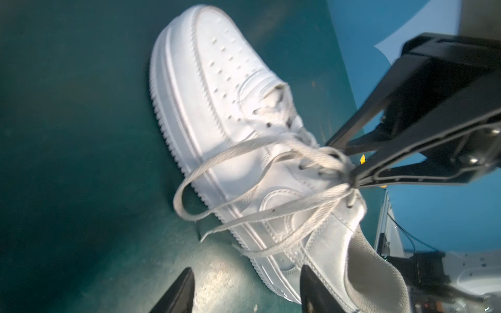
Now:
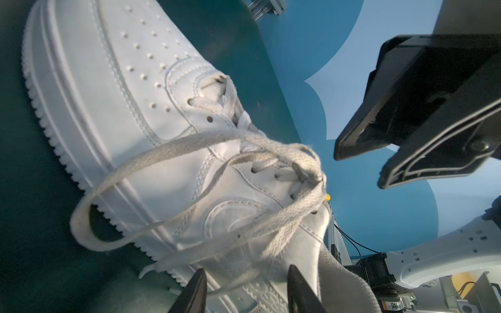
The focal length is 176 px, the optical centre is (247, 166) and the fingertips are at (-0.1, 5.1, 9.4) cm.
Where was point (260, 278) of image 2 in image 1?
[298, 248]
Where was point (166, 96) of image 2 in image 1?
[238, 109]
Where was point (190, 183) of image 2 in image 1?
[252, 172]
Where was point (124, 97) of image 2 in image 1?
[211, 112]
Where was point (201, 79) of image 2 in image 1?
[265, 92]
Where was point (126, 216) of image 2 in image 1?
[209, 192]
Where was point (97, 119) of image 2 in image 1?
[195, 128]
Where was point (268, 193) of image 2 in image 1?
[311, 187]
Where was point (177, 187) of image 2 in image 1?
[243, 175]
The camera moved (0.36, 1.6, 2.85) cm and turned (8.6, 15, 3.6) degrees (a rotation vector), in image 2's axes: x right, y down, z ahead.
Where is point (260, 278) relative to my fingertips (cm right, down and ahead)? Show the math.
Same point in image 1: (298, 248)
Lens distortion: small
With the camera's turn undone = (298, 248) rotated by (-8.6, -15, -3.6) degrees = (259, 276)
Parallax in y = 276 - 278 = -2 px, too small to triangulate
Depth: about 9.4 cm
Right of the camera: about 0.7 cm
Down from the camera: about 5.6 cm
From the fingertips = (right, down, depth) - fingertips = (0.7, 5.6, 9.4) - (-0.1, 5.1, 9.4) = (0.8, 0.5, 0.0) cm
Is that point where the fingertips would close? yes
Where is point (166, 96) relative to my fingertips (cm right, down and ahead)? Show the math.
Same point in image 1: (238, 109)
Lens distortion: small
With the camera's turn undone = (238, 109) rotated by (-8.6, -15, -3.6) degrees = (188, 137)
Parallax in y = 137 - 96 = 41 px
Pixels from centre = 137 - 166 = -29 px
Depth = (focal length * move down - pixels from centre * move ahead) / parallax = (176 * 1.6 - (-29) * 2.85) / 41 = (281.6 - (-82.65)) / 41 = 364.25 / 41 = 8.9 cm
Right of the camera: about -4.1 cm
Down from the camera: about -3.3 cm
From the fingertips = (right, down, depth) - fingertips = (-4.1, -3.3, 8.9) - (-0.1, 5.1, 9.4) = (-4.0, -8.4, -0.5) cm
Is that point where the fingertips would close? no
